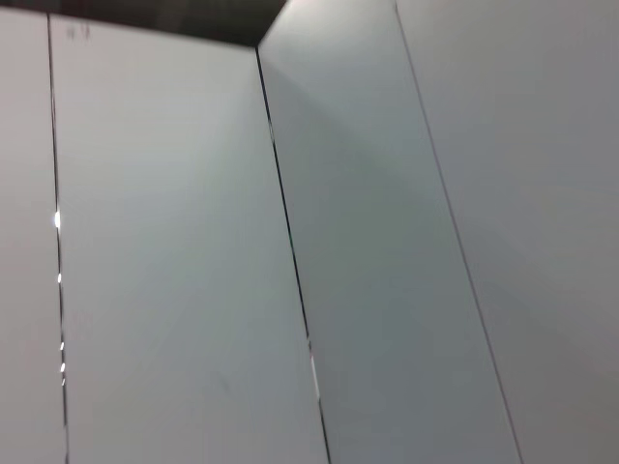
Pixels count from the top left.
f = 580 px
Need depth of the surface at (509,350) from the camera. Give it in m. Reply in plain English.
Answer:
Relative to the camera, the surface at (509,350) sits at a depth of 0.698 m.
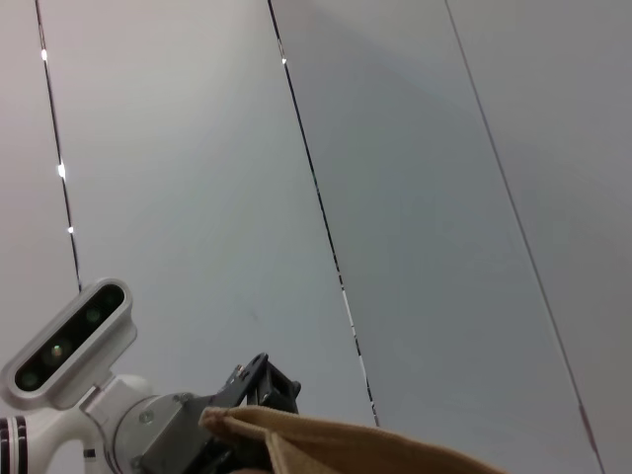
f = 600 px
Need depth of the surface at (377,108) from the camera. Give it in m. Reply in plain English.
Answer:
Relative to the camera, the surface at (377,108) sits at a depth of 0.873 m.
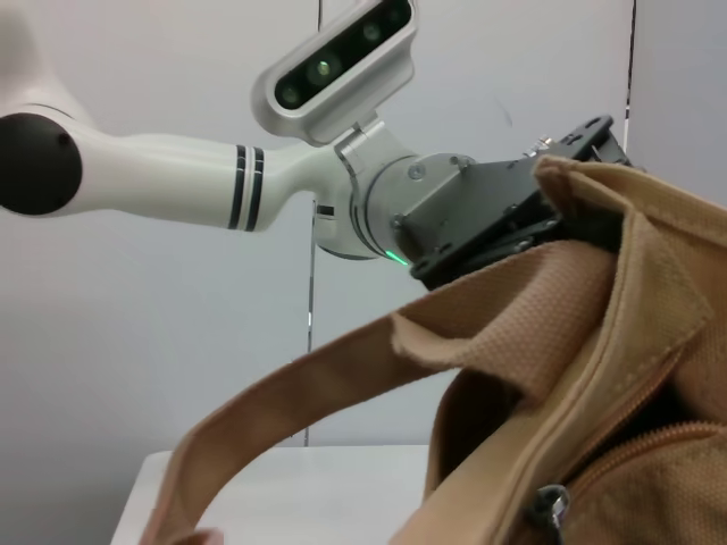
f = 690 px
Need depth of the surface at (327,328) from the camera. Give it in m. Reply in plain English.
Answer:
Relative to the camera, the surface at (327,328) sits at a depth of 0.872 m.
